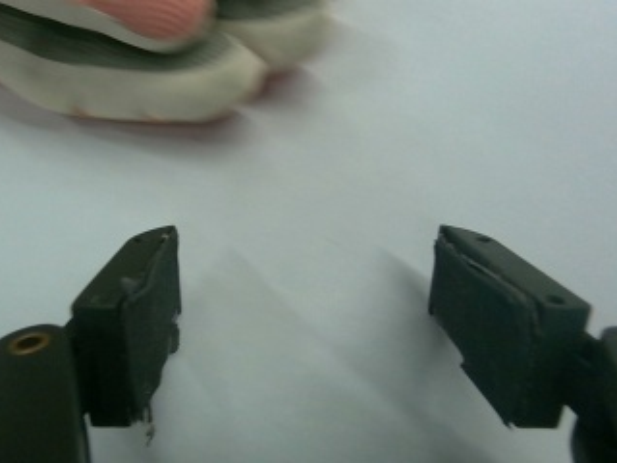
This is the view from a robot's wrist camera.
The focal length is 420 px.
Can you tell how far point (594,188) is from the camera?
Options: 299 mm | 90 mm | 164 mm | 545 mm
164 mm

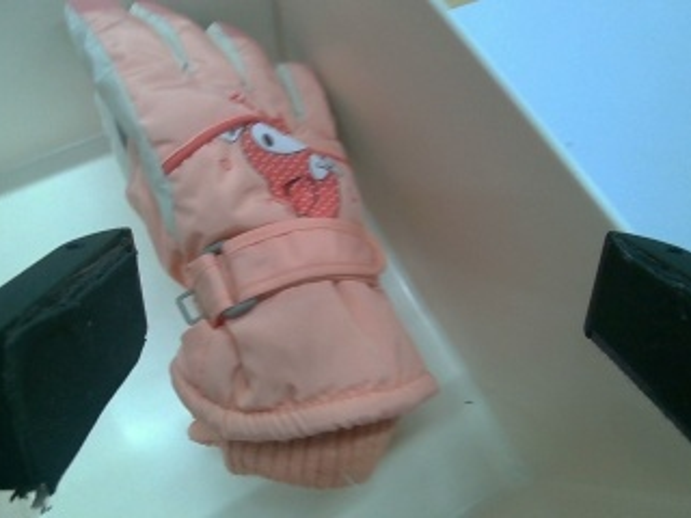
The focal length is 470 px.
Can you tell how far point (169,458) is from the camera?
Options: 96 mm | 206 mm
206 mm

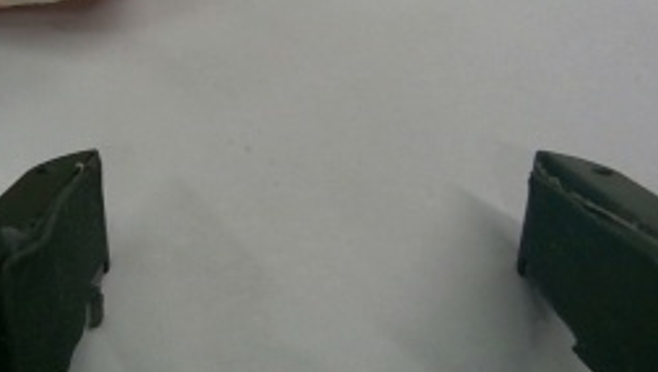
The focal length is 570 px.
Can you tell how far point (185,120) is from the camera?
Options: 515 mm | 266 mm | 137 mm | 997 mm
137 mm

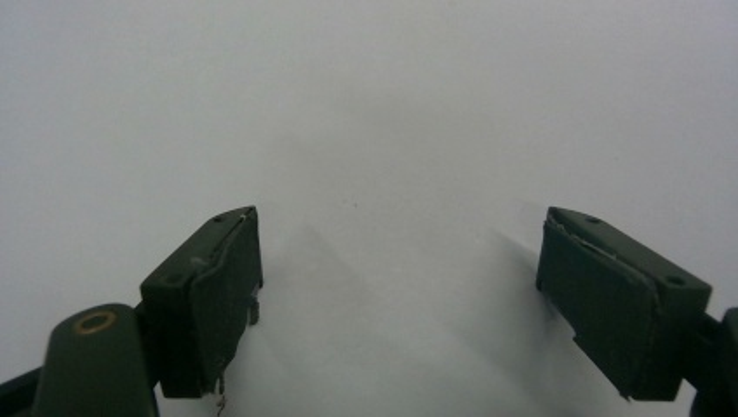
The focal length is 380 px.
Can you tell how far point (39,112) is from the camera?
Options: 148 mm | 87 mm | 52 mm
148 mm

